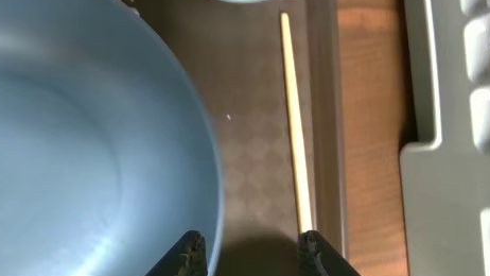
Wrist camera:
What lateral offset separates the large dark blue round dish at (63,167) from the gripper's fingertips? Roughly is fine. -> For the large dark blue round dish: 0.09 meters left.
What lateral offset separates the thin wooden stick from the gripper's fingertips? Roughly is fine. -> Best guess: 0.04 meters right.
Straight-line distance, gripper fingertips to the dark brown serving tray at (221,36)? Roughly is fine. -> About 0.14 meters straight-line.
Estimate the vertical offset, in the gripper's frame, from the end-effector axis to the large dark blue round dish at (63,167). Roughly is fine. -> In the gripper's frame, the vertical correction needed to align with the large dark blue round dish at (63,167) is 0.02 meters down.
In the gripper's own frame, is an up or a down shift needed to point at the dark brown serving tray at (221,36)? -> In gripper coordinates, the vertical direction toward the dark brown serving tray at (221,36) is up.
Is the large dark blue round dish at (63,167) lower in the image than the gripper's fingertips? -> No.
